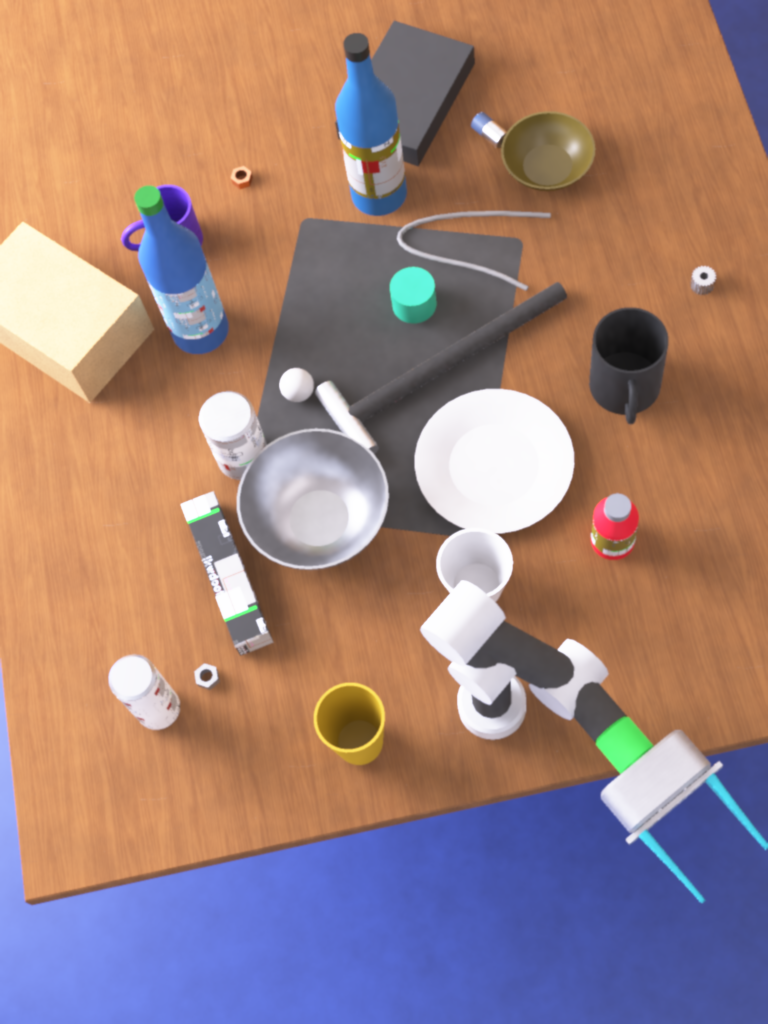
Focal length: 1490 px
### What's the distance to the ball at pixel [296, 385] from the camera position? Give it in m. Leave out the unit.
1.9

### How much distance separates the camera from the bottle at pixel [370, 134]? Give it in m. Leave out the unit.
1.9

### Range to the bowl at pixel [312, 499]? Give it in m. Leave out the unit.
1.9

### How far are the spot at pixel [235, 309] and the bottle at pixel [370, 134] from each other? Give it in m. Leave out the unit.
0.3

